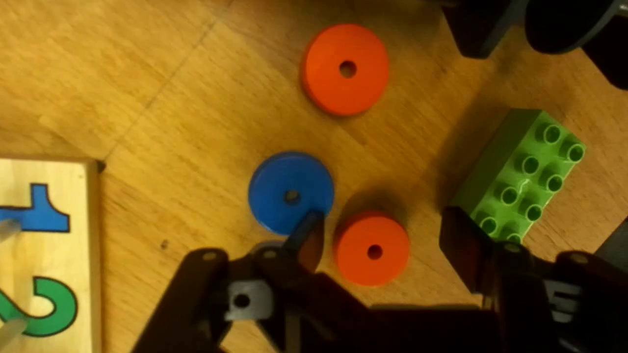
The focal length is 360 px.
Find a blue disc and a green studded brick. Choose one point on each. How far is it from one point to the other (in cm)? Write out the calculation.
Blue disc: at (275, 193), depth ≈ 15.1 cm
Green studded brick: at (520, 181), depth ≈ 15.3 cm
Gap across the image ≈ 10.4 cm
Depth gap = 15.3 - 15.1 = 0.2 cm
Straight-line distance = √(gap across the image² + depth gap²) = √(10.4² + 0.2²) = 10.4 cm
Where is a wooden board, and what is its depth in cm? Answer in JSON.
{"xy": [54, 254], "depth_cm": 13.9}
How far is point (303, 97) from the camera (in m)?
0.153
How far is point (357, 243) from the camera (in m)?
0.159
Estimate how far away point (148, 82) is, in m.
0.141
